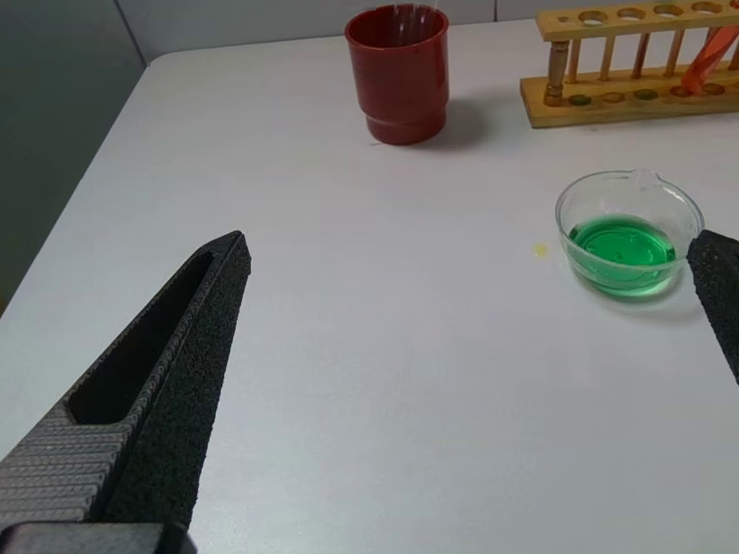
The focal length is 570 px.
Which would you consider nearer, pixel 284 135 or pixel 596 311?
pixel 596 311

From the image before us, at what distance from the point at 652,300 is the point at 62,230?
1.415 feet

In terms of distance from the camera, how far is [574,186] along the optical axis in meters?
0.354

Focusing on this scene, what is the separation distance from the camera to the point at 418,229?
405 mm

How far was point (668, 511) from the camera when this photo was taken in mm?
258

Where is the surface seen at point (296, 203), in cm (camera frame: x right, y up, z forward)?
(-5.4, 5.6, 44.2)

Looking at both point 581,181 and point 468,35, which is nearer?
point 581,181

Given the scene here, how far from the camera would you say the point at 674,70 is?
18.64 inches

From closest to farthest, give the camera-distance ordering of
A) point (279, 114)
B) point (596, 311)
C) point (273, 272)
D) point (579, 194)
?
point (596, 311), point (579, 194), point (273, 272), point (279, 114)

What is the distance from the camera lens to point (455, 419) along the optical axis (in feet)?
1.006

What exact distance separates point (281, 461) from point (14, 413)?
0.553ft

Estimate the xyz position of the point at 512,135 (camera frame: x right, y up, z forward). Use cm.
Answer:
(12.0, 11.8, 46.2)

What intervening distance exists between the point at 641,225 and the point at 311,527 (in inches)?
11.04

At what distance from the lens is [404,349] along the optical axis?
1.119 ft

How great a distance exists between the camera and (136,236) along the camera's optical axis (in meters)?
0.442

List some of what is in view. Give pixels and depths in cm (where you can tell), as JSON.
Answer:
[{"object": "yellow drop", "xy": [541, 250], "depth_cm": 37.6}, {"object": "beaker", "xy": [574, 217]}]

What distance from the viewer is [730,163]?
407mm

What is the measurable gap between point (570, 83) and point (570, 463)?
35.0 centimetres
